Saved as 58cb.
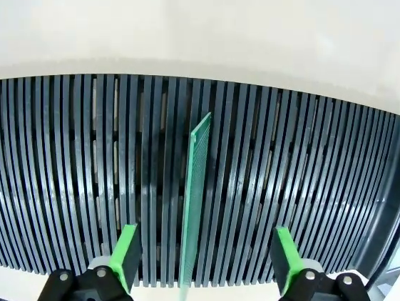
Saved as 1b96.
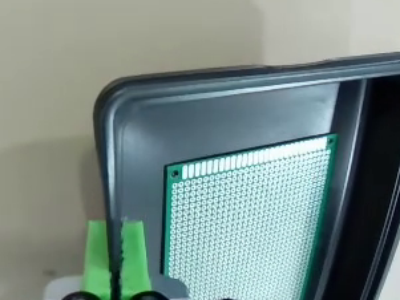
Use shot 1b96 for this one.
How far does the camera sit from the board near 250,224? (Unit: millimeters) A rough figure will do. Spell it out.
One hundred eighty-seven millimetres
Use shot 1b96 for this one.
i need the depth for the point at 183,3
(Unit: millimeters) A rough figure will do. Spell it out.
One hundred eighty-three millimetres
